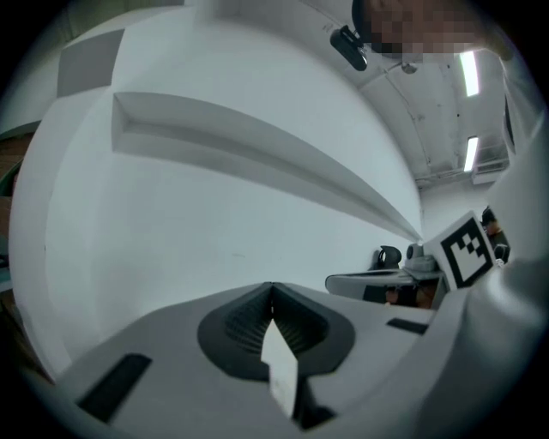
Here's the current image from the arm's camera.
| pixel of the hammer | no hammer in this image |
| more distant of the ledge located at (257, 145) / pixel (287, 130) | ledge located at (257, 145) |
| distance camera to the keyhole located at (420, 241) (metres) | not visible |
